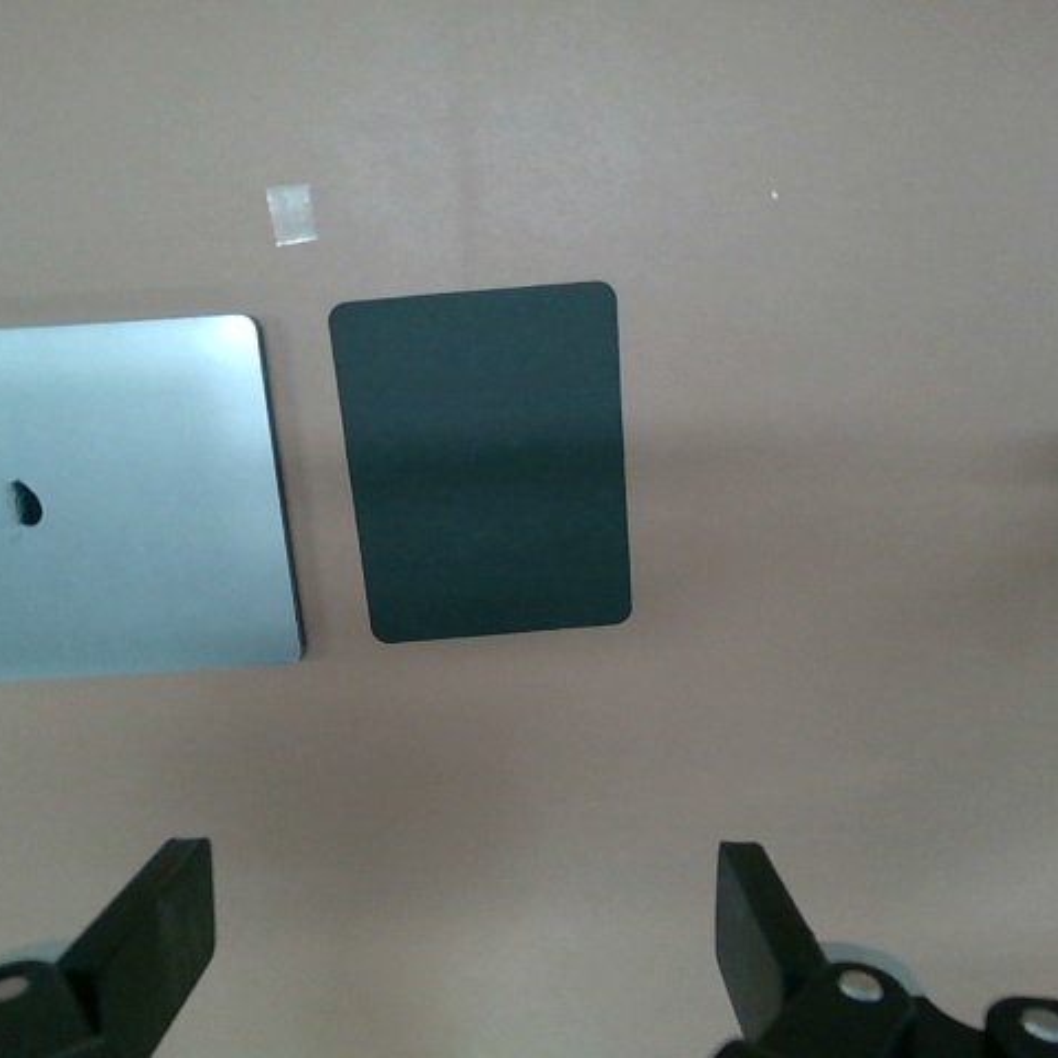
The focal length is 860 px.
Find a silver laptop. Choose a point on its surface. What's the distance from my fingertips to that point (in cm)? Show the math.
Where the fingertips would meet: at (466, 861), depth ≈ 16.4 cm
Silver laptop: at (45, 501), depth ≈ 49.6 cm
Forward = object depth - fingertip depth = 49.6 - 16.4 = 33.2 cm
Right of the fingertips ≈ -26.7 cm
Down from the fingertips ≈ -8.4 cm
Total distance = sqrt(forward^2 + right^2 + down^2) = sqrt(33.2^2 + (-26.7)^2 + (-8.4)^2) = 43.4 cm
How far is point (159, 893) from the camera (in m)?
0.130
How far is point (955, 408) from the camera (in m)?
0.506
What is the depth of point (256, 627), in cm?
52.2
